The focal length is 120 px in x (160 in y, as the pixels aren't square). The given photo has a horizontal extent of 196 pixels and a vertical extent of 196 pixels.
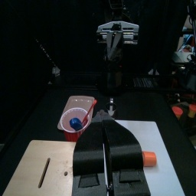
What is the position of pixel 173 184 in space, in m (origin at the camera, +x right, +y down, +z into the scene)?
(0.238, 0.205, 0.377)

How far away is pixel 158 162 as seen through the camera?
43.2cm

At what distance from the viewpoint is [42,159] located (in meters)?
0.312

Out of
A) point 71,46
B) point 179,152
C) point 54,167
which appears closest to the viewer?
point 54,167

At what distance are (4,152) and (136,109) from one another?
0.614 meters

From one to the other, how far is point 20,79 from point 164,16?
871 mm

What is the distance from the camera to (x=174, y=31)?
0.836 metres

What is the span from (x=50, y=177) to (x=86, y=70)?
786 millimetres

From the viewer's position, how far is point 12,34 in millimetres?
535

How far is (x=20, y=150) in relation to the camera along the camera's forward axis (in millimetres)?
485

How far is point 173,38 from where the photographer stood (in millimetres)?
851

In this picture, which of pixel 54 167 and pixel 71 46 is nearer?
pixel 54 167

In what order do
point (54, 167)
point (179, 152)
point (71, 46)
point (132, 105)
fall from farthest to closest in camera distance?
point (71, 46) > point (132, 105) > point (179, 152) > point (54, 167)

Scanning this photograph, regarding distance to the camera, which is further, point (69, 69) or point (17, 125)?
point (69, 69)

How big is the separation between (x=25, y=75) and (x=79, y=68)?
0.446 metres

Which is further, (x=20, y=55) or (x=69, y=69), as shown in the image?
(x=69, y=69)

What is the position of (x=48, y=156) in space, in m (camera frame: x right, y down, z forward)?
(-0.133, 0.115, 0.318)

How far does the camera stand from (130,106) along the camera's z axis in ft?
2.159

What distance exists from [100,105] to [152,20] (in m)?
0.562

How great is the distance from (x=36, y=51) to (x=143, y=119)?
2.201 ft

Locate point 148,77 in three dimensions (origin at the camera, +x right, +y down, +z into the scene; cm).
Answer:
(37.7, -12.0, 89.6)

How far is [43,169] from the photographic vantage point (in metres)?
0.294

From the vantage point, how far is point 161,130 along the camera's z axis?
537 mm
